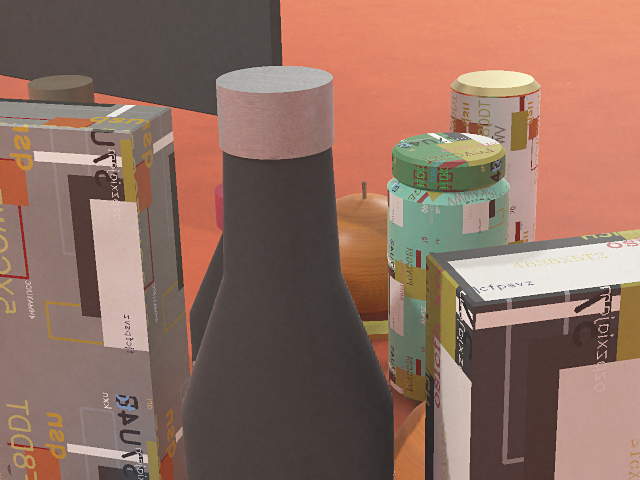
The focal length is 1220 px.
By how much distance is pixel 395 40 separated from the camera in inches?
59.10

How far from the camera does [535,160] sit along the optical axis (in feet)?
2.380

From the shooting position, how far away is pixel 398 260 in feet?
1.973

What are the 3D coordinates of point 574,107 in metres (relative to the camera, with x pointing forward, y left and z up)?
(1.177, -0.246, 0.128)

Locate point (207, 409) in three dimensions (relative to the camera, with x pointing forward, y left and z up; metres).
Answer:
(0.325, 0.030, -0.045)

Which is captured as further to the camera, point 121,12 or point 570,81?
point 570,81

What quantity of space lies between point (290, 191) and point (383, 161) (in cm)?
72.5

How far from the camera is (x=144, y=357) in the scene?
51.5 cm

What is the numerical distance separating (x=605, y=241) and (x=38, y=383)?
11.50 inches

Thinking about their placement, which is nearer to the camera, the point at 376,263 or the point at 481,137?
the point at 481,137

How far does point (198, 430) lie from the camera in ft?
1.073

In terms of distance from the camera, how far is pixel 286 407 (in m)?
0.316

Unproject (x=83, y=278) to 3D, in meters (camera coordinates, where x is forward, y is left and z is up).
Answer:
(0.511, 0.099, -0.016)

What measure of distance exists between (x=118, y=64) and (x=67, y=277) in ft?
0.606

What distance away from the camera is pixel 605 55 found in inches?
54.73

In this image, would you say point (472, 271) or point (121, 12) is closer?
point (472, 271)

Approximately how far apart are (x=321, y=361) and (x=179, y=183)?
26.84 inches

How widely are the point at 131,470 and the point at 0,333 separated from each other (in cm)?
8.4

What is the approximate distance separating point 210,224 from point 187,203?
0.054m

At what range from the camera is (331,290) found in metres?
0.321

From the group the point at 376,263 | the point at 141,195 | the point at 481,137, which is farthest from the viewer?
the point at 376,263

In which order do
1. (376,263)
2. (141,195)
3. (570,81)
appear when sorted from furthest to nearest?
(570,81), (376,263), (141,195)

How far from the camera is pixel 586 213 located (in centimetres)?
89.2
